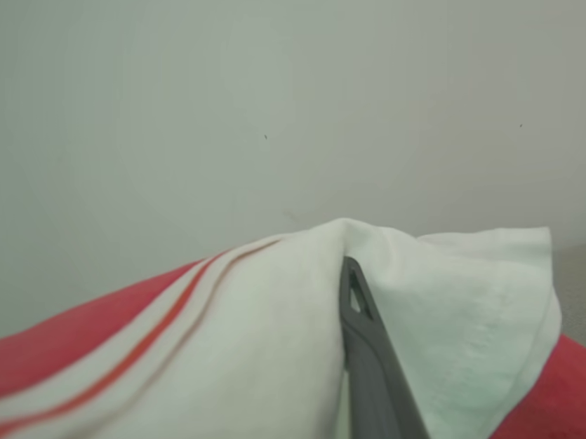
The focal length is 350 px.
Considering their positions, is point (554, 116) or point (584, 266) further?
point (554, 116)

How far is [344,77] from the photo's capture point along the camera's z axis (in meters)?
0.653

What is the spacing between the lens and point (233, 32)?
62.7 cm

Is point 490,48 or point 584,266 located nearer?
point 584,266

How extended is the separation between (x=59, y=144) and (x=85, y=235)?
164 mm

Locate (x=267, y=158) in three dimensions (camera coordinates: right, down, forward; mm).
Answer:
(-48, -114, 678)

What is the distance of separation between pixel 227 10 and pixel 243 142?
21.7 cm

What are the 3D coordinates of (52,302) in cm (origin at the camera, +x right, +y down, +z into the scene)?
(-46.6, 16.3, 70.5)

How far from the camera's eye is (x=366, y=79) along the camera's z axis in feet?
2.152

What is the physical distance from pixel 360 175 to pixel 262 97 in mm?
235

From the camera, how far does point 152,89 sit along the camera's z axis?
2.094 ft

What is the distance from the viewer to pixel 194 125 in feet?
2.151

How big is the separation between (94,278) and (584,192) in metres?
1.087

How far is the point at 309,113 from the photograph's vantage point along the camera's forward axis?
0.664m

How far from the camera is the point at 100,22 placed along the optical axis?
0.611m

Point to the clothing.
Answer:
(225, 358)

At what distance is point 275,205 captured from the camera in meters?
0.699
